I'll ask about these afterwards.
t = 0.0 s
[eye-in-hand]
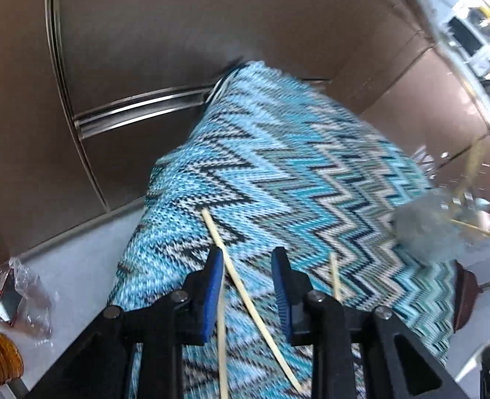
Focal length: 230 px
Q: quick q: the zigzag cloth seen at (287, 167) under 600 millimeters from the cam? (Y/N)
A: Y
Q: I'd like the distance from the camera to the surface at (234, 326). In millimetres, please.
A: It's roughly 163 millimeters from the lens.
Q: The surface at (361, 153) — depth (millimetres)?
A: I'd estimate 321 millimeters.
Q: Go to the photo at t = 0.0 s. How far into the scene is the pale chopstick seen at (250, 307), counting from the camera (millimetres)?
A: It's about 173 millimeters away.
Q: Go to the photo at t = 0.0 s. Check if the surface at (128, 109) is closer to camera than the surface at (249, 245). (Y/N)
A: N
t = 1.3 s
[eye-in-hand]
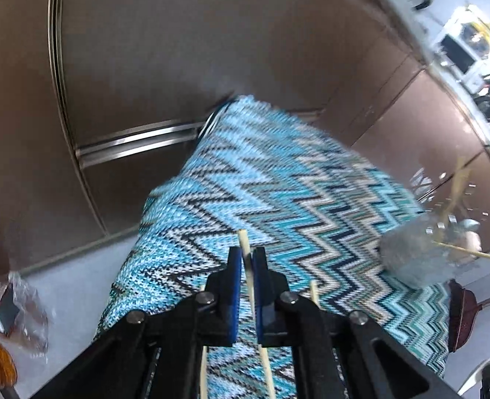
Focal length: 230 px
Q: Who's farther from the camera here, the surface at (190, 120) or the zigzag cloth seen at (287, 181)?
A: It would be the surface at (190, 120).
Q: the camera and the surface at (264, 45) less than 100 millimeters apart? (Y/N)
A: N
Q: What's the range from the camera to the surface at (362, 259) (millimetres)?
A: It's roughly 278 millimeters from the lens.
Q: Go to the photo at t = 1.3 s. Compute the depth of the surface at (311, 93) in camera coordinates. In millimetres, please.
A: About 453 millimeters.
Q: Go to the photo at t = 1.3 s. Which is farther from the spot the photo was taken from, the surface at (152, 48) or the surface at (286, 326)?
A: I'd go with the surface at (152, 48).
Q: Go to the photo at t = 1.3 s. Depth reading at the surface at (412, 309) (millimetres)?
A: Approximately 269 millimeters.
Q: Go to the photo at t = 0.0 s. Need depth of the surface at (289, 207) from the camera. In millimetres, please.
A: The camera is 229 millimeters from the surface at (289, 207).
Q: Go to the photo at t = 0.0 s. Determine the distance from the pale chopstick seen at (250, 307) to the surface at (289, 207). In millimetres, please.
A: My estimate is 107 millimeters.
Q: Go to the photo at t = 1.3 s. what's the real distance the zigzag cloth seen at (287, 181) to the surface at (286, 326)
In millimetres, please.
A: It comes to 239 millimeters.
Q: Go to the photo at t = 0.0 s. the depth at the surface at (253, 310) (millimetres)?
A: Around 173 millimeters.
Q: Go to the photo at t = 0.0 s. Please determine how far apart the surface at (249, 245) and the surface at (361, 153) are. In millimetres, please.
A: Looks like 248 millimeters.
